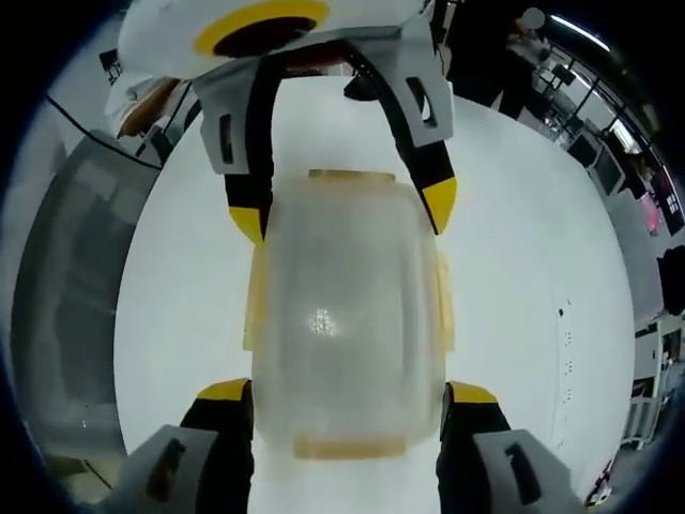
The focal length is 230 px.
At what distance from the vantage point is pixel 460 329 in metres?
0.190

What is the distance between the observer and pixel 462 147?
0.281 meters

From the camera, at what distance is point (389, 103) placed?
0.079 m

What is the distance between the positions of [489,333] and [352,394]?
0.502 ft

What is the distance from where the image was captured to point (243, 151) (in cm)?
9.4

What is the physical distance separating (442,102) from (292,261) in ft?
0.457

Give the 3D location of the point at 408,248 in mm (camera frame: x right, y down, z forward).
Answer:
(50, -19, 172)

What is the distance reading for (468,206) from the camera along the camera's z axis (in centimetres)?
23.9

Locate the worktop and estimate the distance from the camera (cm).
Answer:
(514,246), 22.5 cm

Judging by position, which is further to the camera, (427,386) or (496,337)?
(496,337)

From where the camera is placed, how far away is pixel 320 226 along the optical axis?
16.9 centimetres

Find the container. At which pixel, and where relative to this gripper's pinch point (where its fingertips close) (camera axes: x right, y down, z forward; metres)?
[348,312], offset (-0.008, -0.027, 0.031)

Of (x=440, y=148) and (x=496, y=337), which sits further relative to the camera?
(x=496, y=337)

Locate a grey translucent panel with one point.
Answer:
(75, 300)

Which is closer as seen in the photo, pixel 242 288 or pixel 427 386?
pixel 427 386

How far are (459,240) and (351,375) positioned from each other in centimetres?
17.9

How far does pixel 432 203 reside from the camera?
0.116m

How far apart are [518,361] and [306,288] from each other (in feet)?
0.775

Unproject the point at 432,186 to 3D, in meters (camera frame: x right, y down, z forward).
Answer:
(0.047, -0.045, 0.107)

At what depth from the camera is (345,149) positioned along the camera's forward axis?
257mm
